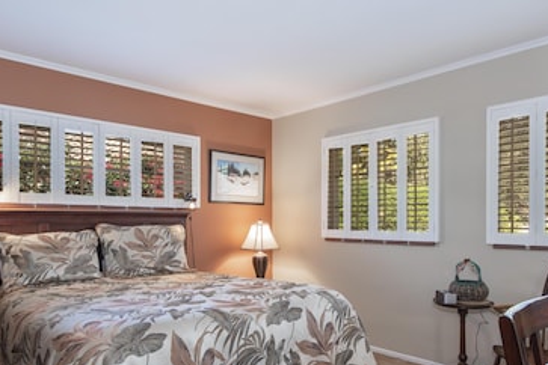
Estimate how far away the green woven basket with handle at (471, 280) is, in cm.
322.9
